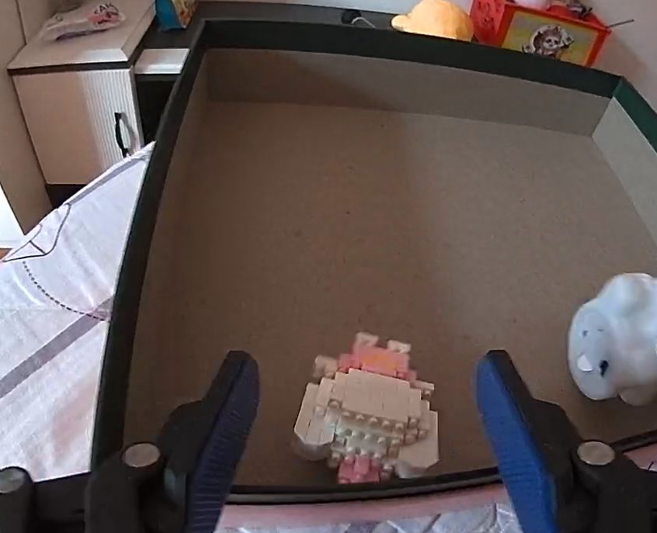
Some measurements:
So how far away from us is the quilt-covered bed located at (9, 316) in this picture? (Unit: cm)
The depth is 17.8 centimeters.
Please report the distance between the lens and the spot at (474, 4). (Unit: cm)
About 110.2 centimeters from the camera.
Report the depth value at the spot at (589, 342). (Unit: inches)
Close to 6.0 inches.
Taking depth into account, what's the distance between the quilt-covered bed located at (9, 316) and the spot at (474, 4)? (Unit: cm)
The distance is about 128.9 centimeters.
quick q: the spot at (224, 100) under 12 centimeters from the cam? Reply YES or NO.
NO
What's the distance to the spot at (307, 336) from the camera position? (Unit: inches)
The camera is 7.4 inches from the spot at (307, 336).
